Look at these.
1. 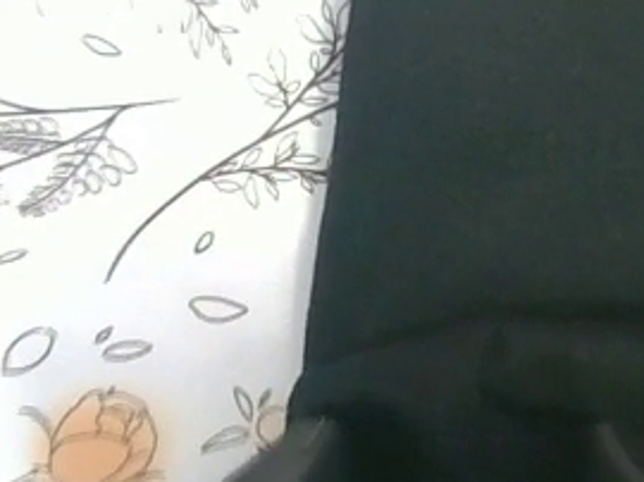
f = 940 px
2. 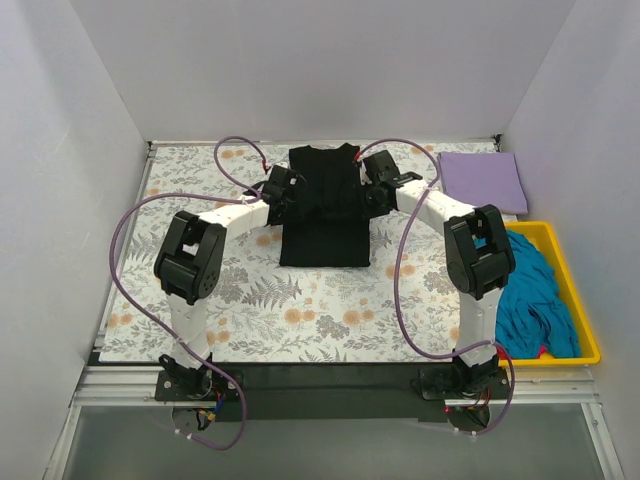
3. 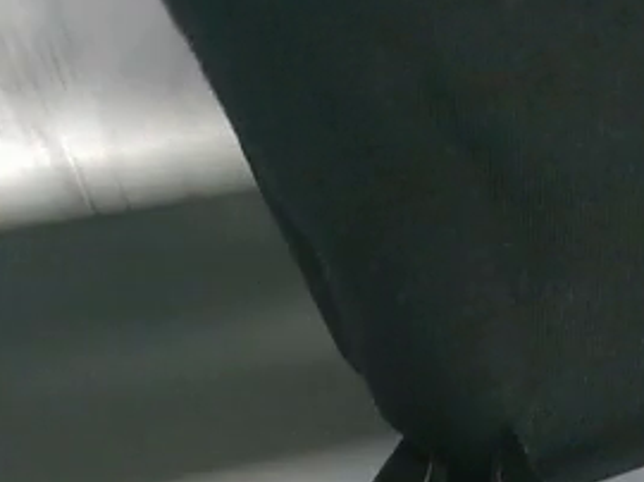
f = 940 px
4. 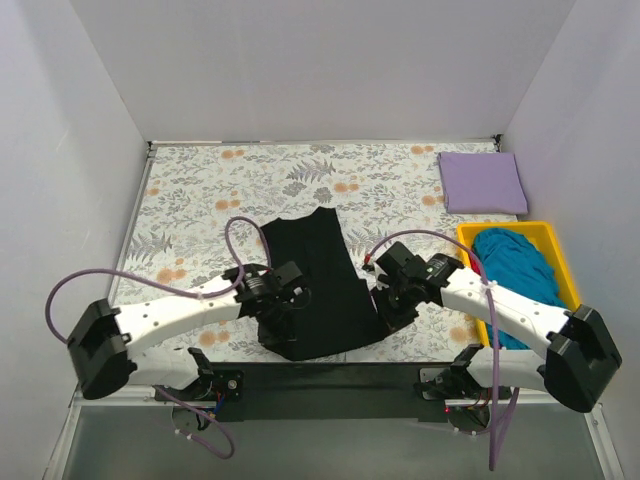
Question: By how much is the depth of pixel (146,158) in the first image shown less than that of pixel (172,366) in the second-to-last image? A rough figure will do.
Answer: 88 millimeters

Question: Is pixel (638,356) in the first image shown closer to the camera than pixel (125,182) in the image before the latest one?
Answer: yes

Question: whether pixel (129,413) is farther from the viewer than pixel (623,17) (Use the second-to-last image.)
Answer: yes

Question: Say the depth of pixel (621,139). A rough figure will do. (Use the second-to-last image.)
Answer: 177 millimeters

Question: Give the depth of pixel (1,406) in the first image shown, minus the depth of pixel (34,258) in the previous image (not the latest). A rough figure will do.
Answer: -49 millimeters

